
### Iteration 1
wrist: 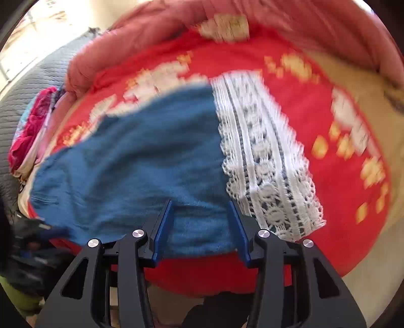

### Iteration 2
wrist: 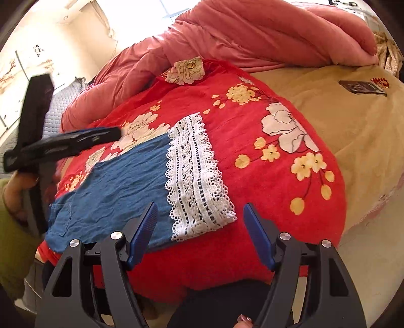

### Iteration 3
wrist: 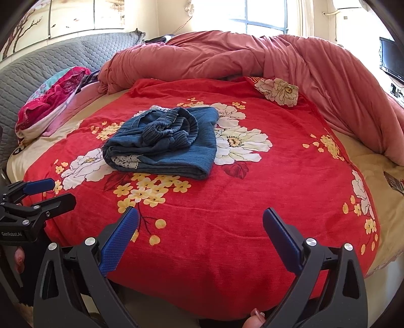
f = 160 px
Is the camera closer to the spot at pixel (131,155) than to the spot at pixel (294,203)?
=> no
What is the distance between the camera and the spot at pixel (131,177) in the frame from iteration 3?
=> about 22.9 centimetres
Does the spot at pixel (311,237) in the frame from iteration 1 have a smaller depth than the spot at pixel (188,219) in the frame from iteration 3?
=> yes
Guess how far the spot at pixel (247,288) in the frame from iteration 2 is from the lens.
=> about 11.6 centimetres
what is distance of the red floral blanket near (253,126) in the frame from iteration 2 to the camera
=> about 20.3 centimetres
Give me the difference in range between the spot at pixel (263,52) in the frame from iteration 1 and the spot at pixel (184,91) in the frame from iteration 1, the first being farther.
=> about 5.1 centimetres
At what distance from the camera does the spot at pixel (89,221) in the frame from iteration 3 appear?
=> about 17.1 centimetres
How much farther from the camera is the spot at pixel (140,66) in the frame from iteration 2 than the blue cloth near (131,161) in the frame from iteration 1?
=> 34.0 centimetres
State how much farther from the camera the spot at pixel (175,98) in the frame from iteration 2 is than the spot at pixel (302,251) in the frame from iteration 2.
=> about 38.2 centimetres
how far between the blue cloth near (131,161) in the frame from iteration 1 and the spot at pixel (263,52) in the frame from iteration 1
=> about 31.8 centimetres
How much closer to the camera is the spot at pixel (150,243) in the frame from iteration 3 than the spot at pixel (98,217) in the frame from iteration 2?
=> 5.7 centimetres
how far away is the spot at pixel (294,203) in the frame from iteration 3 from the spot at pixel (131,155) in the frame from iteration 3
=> about 25.8 centimetres
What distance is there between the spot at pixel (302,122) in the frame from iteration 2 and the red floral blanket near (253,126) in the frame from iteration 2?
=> about 7.4 centimetres
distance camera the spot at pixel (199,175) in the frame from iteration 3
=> about 21.8 centimetres
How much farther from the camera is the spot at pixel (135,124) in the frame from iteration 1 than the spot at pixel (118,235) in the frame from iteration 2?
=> 11.5 centimetres
